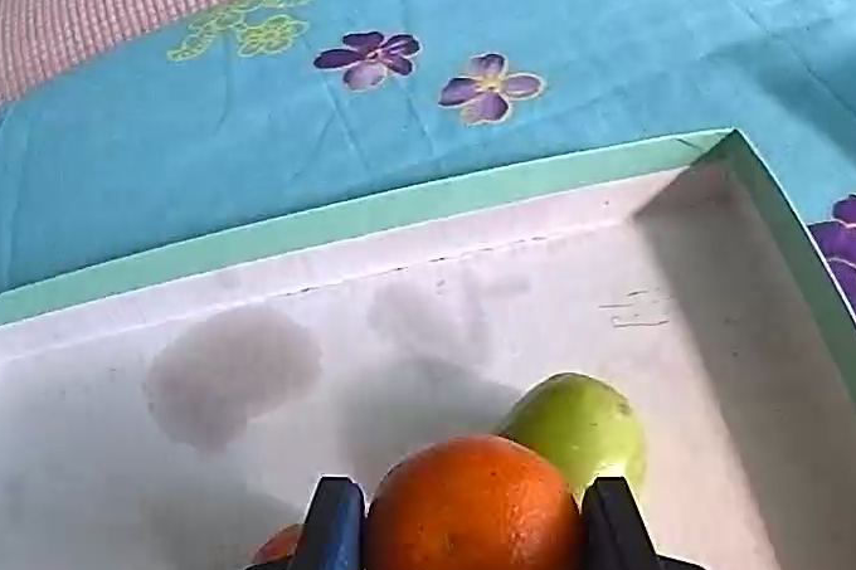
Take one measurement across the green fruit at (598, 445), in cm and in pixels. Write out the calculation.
Actual size ≈ 3.4 cm
Edges: (532, 390), (642, 482)
Apparent size = √((642 − 532)² + (482 − 390)²) = 143 px
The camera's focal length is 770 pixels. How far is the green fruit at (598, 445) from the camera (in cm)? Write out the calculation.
Distance = focal length × actual size ÷ apparent size = 770 × 3.4 ÷ 143 = 18.3 cm
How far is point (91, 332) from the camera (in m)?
0.255
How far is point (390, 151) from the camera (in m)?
0.294
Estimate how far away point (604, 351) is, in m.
0.226
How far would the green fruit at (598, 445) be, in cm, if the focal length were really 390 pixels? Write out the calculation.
Distance = focal length × actual size ÷ apparent size = 390 × 3.4 ÷ 143 = 9.3 cm
